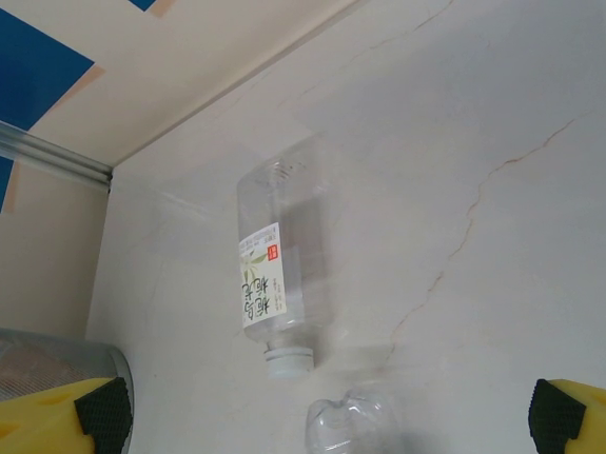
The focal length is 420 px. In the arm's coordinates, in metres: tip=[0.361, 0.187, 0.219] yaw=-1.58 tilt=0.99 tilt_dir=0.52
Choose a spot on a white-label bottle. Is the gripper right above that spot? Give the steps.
White-label bottle: pixel (274, 272)
Where the gripper would land: (538, 399)
Gap right in the image ≈ -0.176 m
Gap up in the image ≈ 0.099 m
Image right, in the arm's axes = (cos(yaw), sin(yaw)) = (cos(-1.58), sin(-1.58)) = (-0.009, -1.000)
Image up, in the arm's axes = (-sin(yaw), cos(yaw)) = (1.000, -0.009)
Move = gap right * image right + gap up * image up = -0.176 * (-0.009, -1.000) + 0.099 * (1.000, -0.009) = (0.101, 0.175) m
Target = tip + move = (0.361, 0.187) + (0.101, 0.175) = (0.462, 0.362) m
Distance to move = sqrt(0.101^2 + 0.175^2) = 0.202 m
Lined up (within 0.02 m)? 0.202 >= 0.02, so no
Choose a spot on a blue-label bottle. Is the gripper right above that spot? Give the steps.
Blue-label bottle: pixel (358, 447)
Where the gripper would land: (538, 399)
Gap right in the image ≈ -0.106 m
Gap up in the image ≈ -0.030 m
Image right, in the arm's axes = (cos(yaw), sin(yaw)) = (cos(-1.58), sin(-1.58)) = (-0.009, -1.000)
Image up, in the arm's axes = (-sin(yaw), cos(yaw)) = (1.000, -0.009)
Move = gap right * image right + gap up * image up = -0.106 * (-0.009, -1.000) + (-0.030) * (1.000, -0.009) = (-0.029, 0.106) m
Target = tip + move = (0.361, 0.187) + (-0.029, 0.106) = (0.332, 0.293) m
Distance to move = sqrt((-0.029)^2 + 0.106^2) = 0.110 m
Lined up (within 0.02 m)? 0.110 >= 0.02, so no
